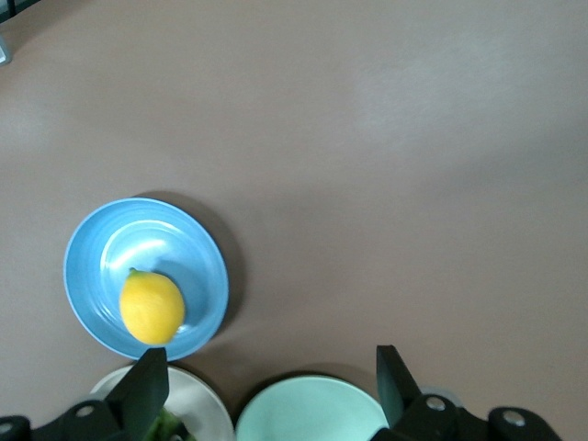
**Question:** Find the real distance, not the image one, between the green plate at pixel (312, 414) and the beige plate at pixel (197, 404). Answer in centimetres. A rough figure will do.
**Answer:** 15

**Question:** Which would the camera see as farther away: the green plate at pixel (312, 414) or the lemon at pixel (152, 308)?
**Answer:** green plate

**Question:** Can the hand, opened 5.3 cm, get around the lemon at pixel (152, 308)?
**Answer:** no

